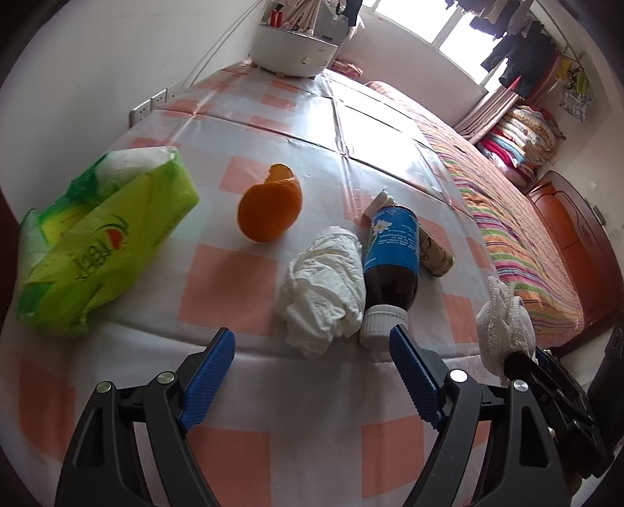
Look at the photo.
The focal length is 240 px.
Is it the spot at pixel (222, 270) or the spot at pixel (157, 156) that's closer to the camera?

spot at pixel (157, 156)

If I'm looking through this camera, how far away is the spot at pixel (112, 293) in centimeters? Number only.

9.2

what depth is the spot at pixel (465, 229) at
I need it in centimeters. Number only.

33.4

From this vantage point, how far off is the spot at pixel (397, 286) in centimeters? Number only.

15.0

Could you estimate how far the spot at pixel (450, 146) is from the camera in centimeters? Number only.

69.1

